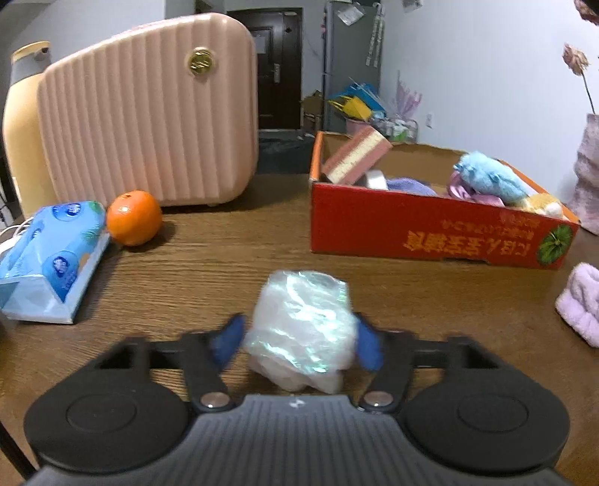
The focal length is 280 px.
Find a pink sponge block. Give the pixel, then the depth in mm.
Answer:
[356,155], 253 mm

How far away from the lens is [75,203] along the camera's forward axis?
0.738ft

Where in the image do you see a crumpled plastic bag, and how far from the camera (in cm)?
(303,329), 12.4 cm

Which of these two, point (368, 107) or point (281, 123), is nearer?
point (368, 107)

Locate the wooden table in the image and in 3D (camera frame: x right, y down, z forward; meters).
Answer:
[225,262], at (-0.067, 0.012, 0.254)

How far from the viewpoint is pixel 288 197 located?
367mm

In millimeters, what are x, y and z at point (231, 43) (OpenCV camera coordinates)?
(-67, -208, 220)

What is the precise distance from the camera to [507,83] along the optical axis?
2.459 feet

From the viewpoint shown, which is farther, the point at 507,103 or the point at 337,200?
the point at 507,103

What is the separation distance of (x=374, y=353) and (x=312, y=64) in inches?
184.54

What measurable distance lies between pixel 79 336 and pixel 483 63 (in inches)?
61.44

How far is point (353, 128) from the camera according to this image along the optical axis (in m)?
2.38

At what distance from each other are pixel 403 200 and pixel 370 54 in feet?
9.37

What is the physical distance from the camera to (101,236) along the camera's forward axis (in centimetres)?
23.9

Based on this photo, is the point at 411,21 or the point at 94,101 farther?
the point at 411,21

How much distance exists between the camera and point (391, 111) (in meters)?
2.12

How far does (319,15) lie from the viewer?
319.3 cm

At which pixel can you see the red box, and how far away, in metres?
(431, 232), 0.236 metres

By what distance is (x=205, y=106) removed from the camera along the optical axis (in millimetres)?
255

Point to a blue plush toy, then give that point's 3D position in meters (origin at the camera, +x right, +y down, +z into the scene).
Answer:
[490,176], at (0.201, -0.077, 0.234)

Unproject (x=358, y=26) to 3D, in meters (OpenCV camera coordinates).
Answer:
(0.600, -2.202, 2.058)

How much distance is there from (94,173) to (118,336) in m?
0.23
